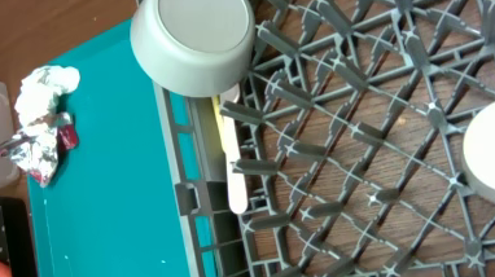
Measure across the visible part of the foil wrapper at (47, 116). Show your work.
Actual span ≈ 16.1 cm
Edge pixels: (22, 169), (71, 67)
Span in the image = √((71 - 22)² + (169 - 67)²) = 113 px
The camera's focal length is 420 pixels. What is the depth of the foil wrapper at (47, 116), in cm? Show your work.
Depth = focal length × actual span / span in the image = 420 × 16.1 / 113 = 59.8 cm
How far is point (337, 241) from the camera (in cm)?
40.0
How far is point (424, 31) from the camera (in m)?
0.360
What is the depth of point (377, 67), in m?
0.381
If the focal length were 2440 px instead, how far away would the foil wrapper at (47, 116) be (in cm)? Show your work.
Depth = focal length × actual span / span in the image = 2440 × 16.1 / 113 = 347.6 cm
